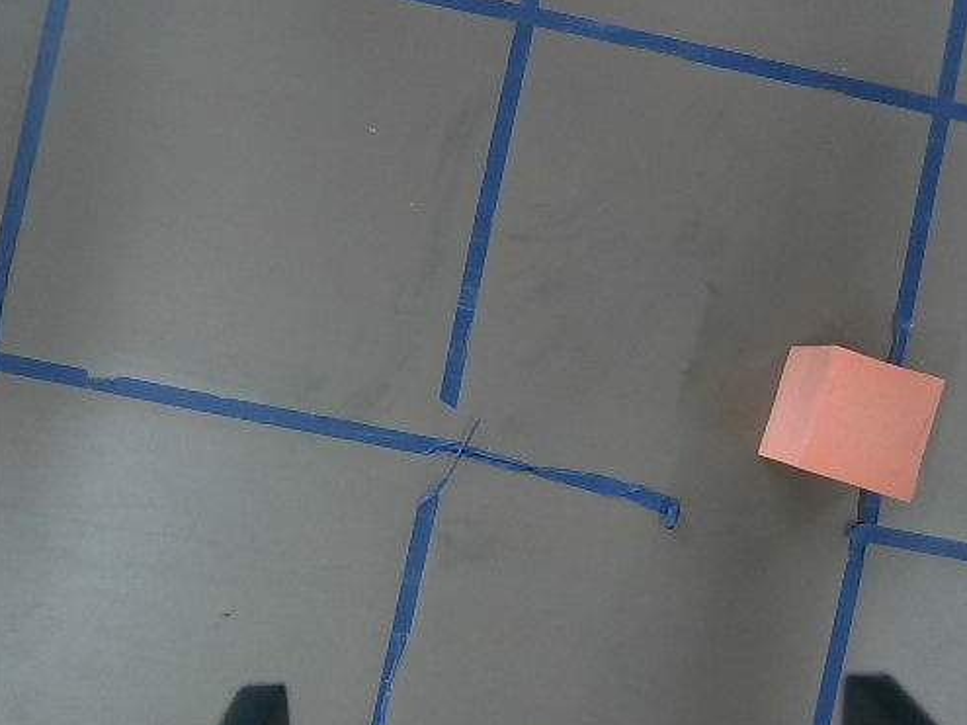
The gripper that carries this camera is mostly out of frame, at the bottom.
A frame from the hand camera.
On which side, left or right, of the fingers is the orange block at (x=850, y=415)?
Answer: Right.
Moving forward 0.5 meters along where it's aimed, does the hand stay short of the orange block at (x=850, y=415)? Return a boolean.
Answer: False
